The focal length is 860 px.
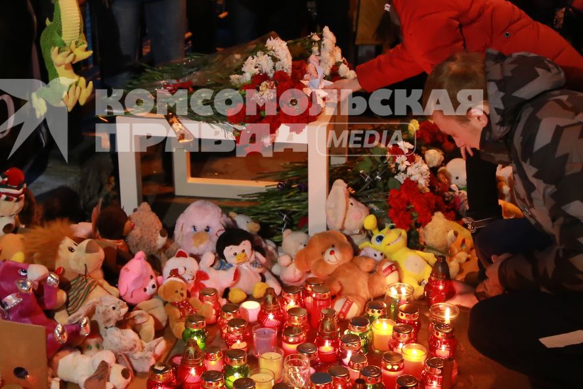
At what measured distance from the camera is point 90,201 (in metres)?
3.71

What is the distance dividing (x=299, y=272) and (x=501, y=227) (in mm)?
761

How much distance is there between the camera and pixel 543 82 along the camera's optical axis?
2.37m

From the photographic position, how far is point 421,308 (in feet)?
10.7

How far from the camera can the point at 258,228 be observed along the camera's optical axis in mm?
3464

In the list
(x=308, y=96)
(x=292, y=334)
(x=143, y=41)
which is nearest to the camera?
(x=292, y=334)

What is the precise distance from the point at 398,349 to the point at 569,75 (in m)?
1.20

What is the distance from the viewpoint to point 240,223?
3497 mm

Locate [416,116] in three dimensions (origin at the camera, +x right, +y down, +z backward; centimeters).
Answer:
(64, -40, -447)

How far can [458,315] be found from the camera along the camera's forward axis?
3215 mm

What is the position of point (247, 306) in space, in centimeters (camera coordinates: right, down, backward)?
(-16, 38, -303)

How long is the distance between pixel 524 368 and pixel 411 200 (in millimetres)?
983

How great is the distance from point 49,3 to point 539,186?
2.84 meters

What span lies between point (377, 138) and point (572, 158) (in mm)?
1653

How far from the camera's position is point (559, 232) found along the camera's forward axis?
2.37 m

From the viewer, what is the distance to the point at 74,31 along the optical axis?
368 cm

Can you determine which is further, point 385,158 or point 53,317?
point 385,158

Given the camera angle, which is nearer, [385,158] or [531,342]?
[531,342]

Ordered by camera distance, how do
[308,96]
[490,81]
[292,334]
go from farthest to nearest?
1. [308,96]
2. [292,334]
3. [490,81]

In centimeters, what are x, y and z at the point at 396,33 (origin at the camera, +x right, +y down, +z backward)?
(65, -100, -533)

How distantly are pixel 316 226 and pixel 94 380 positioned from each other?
47.5 inches

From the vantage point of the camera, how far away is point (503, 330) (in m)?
2.59
